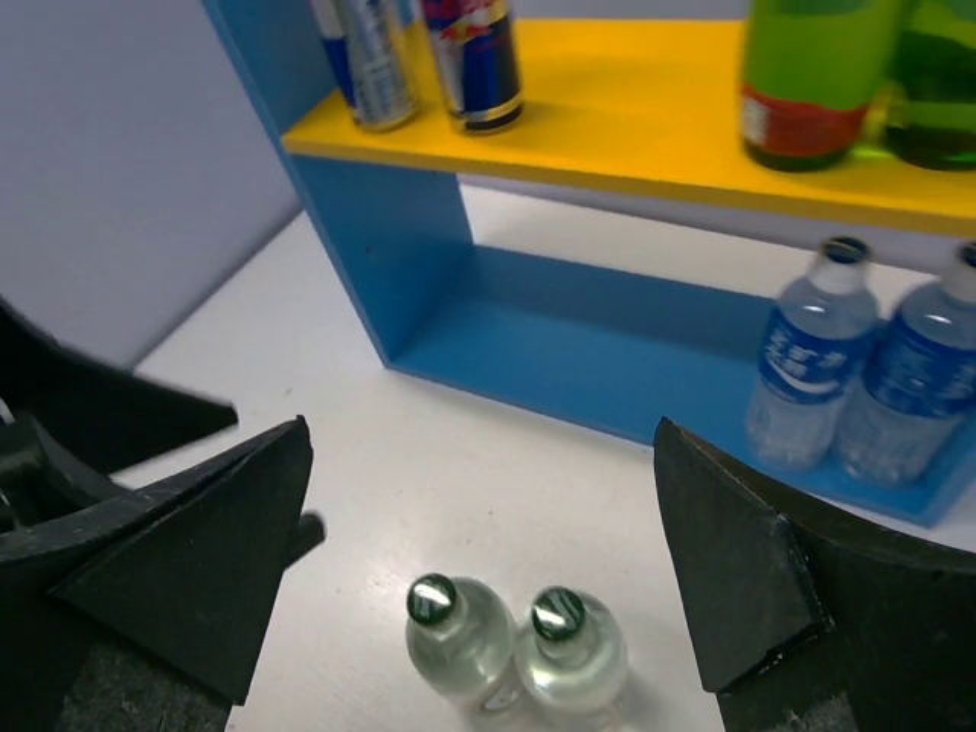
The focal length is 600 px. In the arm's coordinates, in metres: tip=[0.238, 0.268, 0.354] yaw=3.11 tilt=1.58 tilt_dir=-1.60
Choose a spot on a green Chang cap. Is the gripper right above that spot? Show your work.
Green Chang cap: at (432, 598)
Going straight down, the gripper lands at: (565, 647)
Gap right in the picture: about -0.067 m
Gap up in the picture: about 0.024 m
Picture right, in the arm's axes = (cos(yaw), sin(yaw)) = (cos(3.11), sin(3.11)) = (-1.000, 0.032)
Picture up, in the arm's axes = (-sin(yaw), cos(yaw)) = (-0.032, -1.000)
Move = gap right * picture right + gap up * picture up = -0.067 * (-1.000, 0.032) + 0.024 * (-0.032, -1.000) = (0.066, -0.026) m
Target = tip + move = (0.238, 0.268) + (0.066, -0.026) = (0.304, 0.242) m
Distance to move = sqrt(0.066^2 + (-0.026)^2) = 0.071 m
Lined up (within 0.02 m)? 0.071 >= 0.02, so no
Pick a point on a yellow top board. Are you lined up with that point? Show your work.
Yellow top board: at (632, 99)
Going straight down, the gripper lands at: (565, 647)
Gap right in the picture: about 0.073 m
Gap up in the picture: about 0.293 m
Picture right, in the arm's axes = (cos(yaw), sin(yaw)) = (cos(3.11), sin(3.11)) = (-1.000, 0.032)
Picture up, in the arm's axes = (-sin(yaw), cos(yaw)) = (-0.032, -1.000)
Move = gap right * picture right + gap up * picture up = 0.073 * (-1.000, 0.032) + 0.293 * (-0.032, -1.000) = (-0.082, -0.291) m
Target = tip + move = (0.238, 0.268) + (-0.082, -0.291) = (0.156, -0.023) m
Distance to move = sqrt((-0.082)^2 + (-0.291)^2) = 0.302 m
Lined up (within 0.02 m)? 0.302 >= 0.02, so no
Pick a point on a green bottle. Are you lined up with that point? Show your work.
Green bottle: at (818, 54)
Going straight down, the gripper lands at: (565, 647)
Gap right in the picture: about 0.142 m
Gap up in the picture: about 0.192 m
Picture right, in the arm's axes = (cos(yaw), sin(yaw)) = (cos(3.11), sin(3.11)) = (-1.000, 0.032)
Picture up, in the arm's axes = (-sin(yaw), cos(yaw)) = (-0.032, -1.000)
Move = gap right * picture right + gap up * picture up = 0.142 * (-1.000, 0.032) + 0.192 * (-0.032, -1.000) = (-0.148, -0.187) m
Target = tip + move = (0.238, 0.268) + (-0.148, -0.187) = (0.090, 0.081) m
Distance to move = sqrt((-0.148)^2 + (-0.187)^2) = 0.238 m
Lined up (within 0.02 m)? 0.238 >= 0.02, so no
